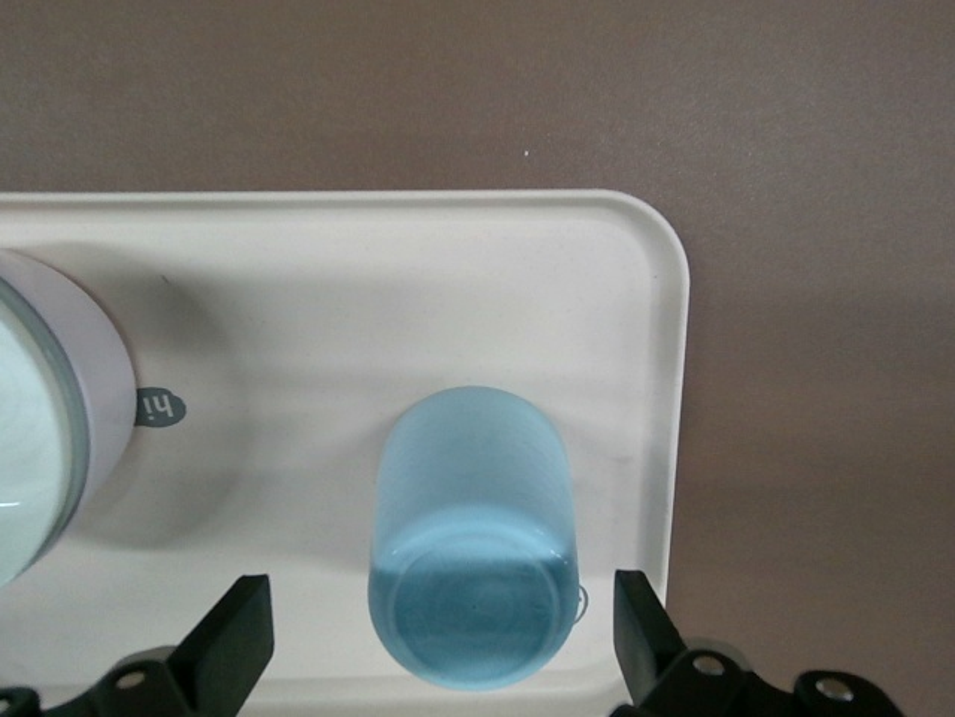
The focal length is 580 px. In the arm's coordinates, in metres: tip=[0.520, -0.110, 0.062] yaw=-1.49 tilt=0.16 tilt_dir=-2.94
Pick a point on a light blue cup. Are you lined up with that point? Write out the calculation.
Light blue cup: pixel (472, 583)
Spot straight below the gripper: (445, 583)
Gap right in the image: about 0.007 m
Gap up in the image: about 0.013 m
Image right, in the arm's axes = (cos(yaw), sin(yaw)) = (cos(-1.49), sin(-1.49)) = (0.081, -0.997)
Image up, in the arm's axes = (-sin(yaw), cos(yaw)) = (0.997, 0.081)
Move = gap right * image right + gap up * image up = 0.007 * (0.081, -0.997) + 0.013 * (0.997, 0.081) = (0.014, -0.006) m
New position = tip + move = (0.520, -0.110) + (0.014, -0.006) = (0.534, -0.116) m
Length of the move = sqrt(0.014^2 + (-0.006)^2) = 0.015 m
Lined up (within 0.02 m)? 0.015 < 0.02, so yes
